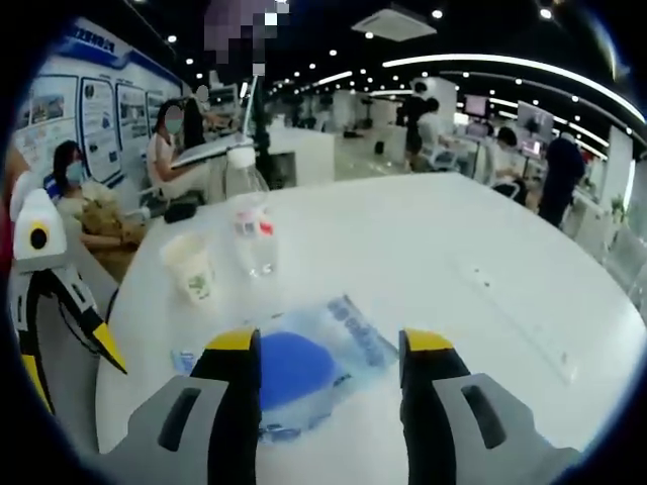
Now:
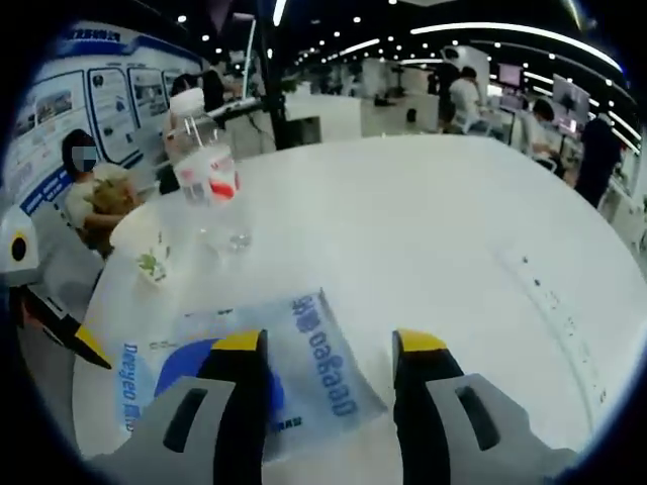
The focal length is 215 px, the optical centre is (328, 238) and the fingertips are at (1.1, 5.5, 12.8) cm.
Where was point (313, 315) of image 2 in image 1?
[344, 310]
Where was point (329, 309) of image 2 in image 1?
[354, 306]
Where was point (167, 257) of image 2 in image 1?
[213, 278]
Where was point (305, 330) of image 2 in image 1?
[340, 319]
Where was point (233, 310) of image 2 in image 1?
[283, 314]
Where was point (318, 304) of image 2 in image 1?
[346, 303]
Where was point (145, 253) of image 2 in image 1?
[197, 274]
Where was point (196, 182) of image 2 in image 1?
[249, 221]
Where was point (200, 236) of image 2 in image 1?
[238, 262]
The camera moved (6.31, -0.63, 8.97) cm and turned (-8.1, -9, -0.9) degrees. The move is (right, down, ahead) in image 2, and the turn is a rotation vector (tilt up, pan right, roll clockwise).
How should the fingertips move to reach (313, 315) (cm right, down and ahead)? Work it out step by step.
Same point in image 1: (344, 310)
Lens distortion: small
With the camera's turn undone = (344, 310) rotated by (8.1, 9, 0.9) degrees = (377, 279)
Disparity in x = 377 - 313 = 64 px
Pixels from centre = 377 - 328 = 49 px
Depth = (focal length * move right - pixels from centre * move ahead) / disparity = (215 * 6.31 - 49 * 8.97) / 64 = (1356.65 - 439.53) / 64 = 917.12 / 64 = 14.3 cm
Right of the camera: about -1.0 cm
Down from the camera: about 5.5 cm
Offset = (right, down, depth) - fingertips = (-1.0, 5.5, 14.3) - (1.1, 5.5, 12.8) = (-2.1, 0.0, 1.5) cm
Between the fingers? no
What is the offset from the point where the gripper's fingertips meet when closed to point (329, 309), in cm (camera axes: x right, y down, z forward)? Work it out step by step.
Same point in image 1: (354, 306)
Lens distortion: small
With the camera's turn undone = (354, 306) rotated by (8.1, 9, 0.9) degrees = (387, 276)
Disparity in x = 387 - 329 = 58 px
Pixels from centre = 387 - 328 = 59 px
Depth = (focal length * move right - pixels from centre * move ahead) / disparity = (215 * 6.31 - 59 * 8.97) / 58 = (1356.65 - 529.23) / 58 = 827.42 / 58 = 14.3 cm
Right of the camera: about 0.1 cm
Down from the camera: about 5.0 cm
Offset = (right, down, depth) - fingertips = (0.1, 5.0, 14.3) - (1.1, 5.5, 12.8) = (-1.0, -0.5, 1.5) cm
Between the fingers? no
